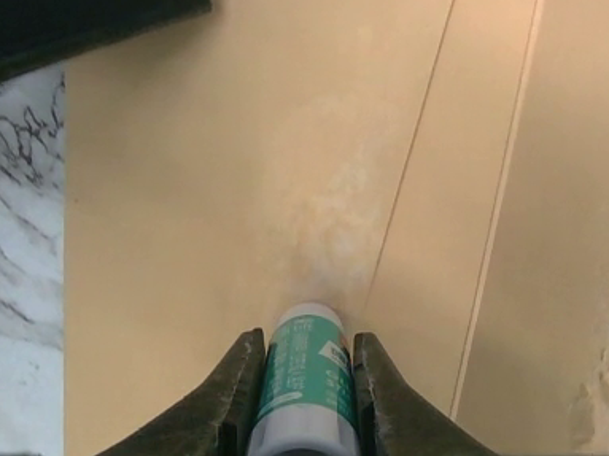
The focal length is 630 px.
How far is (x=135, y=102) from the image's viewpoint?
16.0 centimetres

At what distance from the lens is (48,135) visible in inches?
6.54

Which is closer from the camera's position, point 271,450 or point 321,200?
point 271,450

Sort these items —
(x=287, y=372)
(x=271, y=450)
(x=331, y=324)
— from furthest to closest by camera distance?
(x=331, y=324), (x=287, y=372), (x=271, y=450)

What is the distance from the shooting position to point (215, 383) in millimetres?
111

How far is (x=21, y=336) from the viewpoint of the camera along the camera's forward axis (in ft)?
0.60

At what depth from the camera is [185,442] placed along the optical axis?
0.09 m

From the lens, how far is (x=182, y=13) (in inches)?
5.47

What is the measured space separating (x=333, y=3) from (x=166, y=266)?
79 millimetres

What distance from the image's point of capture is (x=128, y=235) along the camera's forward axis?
0.555ft

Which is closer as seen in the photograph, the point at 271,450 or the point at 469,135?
the point at 271,450

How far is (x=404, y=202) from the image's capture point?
155 millimetres

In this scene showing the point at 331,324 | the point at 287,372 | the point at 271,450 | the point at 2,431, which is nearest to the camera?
the point at 271,450

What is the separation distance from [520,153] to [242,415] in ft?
0.30

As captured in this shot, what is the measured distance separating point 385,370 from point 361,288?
1.91 inches

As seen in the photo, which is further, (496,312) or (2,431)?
(2,431)

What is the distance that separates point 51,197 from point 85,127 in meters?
0.02

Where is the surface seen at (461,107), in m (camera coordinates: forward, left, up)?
(0.147, -0.037, 0.028)

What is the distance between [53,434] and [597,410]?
0.516 feet

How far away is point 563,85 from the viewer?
0.466 feet

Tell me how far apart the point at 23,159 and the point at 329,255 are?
0.09 m

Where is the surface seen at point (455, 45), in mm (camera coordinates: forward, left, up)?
(144, -35, 42)

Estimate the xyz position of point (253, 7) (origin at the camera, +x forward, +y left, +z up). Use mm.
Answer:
(150, 12, 52)
